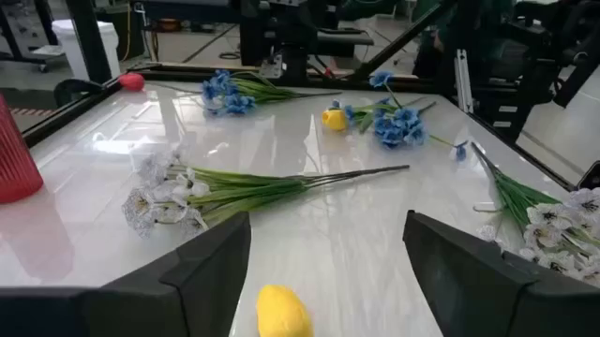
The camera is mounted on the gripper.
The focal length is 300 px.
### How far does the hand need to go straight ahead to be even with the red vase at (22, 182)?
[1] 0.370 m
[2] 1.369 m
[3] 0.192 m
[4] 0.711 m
[3]

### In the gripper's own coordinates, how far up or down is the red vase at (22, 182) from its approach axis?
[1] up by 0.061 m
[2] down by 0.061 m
[2]

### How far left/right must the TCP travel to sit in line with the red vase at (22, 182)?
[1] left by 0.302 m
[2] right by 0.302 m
[1]

